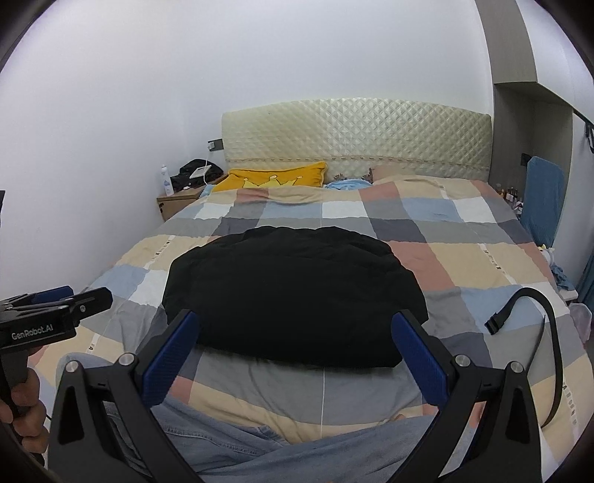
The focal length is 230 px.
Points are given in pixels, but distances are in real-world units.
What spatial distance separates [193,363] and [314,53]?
1570mm

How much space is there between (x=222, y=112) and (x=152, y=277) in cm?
128.7

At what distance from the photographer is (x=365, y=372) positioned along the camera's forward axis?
34.5 cm

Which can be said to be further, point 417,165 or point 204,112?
point 204,112

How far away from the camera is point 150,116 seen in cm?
120.3

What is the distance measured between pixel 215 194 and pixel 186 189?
419 mm

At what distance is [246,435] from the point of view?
9.94 inches

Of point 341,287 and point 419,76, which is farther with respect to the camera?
point 419,76

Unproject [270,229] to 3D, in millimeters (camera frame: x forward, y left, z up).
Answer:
(564, 58, 39)

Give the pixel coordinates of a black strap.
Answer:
(549, 308)

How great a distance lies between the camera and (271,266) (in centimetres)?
42.6

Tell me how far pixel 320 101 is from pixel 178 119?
114.5cm

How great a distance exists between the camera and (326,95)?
115.2 centimetres

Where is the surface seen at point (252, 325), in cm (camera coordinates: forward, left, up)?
(36.1, 7.0, -13.3)

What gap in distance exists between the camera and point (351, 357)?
1.063ft

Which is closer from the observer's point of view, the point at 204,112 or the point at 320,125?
the point at 320,125

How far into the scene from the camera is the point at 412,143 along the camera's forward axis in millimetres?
1069

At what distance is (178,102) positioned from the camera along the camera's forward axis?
4.602ft
